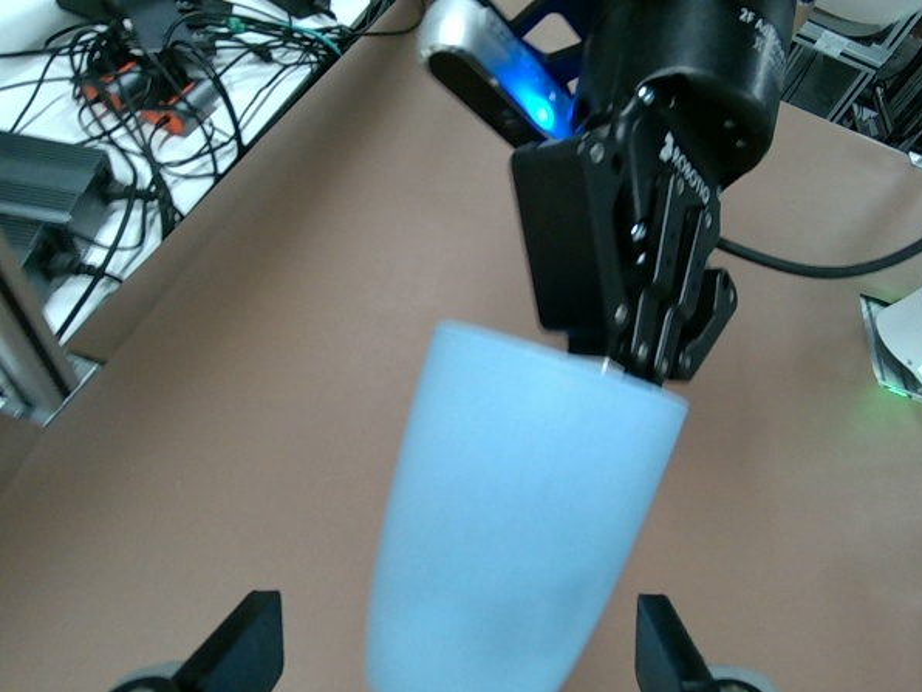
### Relative to my fingertips, how far to the side is the cup at x=519, y=575?
Right by 1.5 centimetres.

